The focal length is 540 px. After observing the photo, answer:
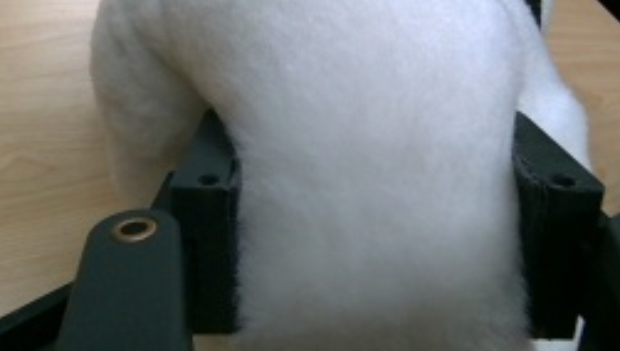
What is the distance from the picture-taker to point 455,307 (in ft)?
0.27

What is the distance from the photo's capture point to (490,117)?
81 mm

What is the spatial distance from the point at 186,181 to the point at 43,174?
0.497 feet

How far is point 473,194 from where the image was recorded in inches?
3.15

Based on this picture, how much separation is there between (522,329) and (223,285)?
45 mm

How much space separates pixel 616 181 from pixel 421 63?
0.36m

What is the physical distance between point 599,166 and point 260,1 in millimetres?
371

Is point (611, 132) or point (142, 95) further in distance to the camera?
point (611, 132)

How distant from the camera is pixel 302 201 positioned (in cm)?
8.2

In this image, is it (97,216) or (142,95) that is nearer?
(142,95)

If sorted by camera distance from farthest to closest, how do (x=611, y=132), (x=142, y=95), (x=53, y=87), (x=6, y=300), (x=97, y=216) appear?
(x=611, y=132)
(x=53, y=87)
(x=97, y=216)
(x=6, y=300)
(x=142, y=95)

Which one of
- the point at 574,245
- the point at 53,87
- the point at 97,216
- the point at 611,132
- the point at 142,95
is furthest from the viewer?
the point at 611,132

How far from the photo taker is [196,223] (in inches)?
3.10

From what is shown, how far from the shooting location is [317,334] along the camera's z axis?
0.09 m

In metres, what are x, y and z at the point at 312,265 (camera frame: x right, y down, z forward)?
(0.000, 0.013, 0.082)

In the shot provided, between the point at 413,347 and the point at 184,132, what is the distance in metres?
0.06

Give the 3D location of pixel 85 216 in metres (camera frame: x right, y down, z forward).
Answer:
(-0.084, 0.015, 0.202)

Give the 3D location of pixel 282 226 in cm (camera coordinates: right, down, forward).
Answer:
(-0.4, 0.8, 8.3)

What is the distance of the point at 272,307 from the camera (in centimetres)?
8.5

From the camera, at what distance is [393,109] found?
0.08 m

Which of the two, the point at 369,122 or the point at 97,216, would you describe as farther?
the point at 97,216

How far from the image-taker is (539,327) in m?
0.08
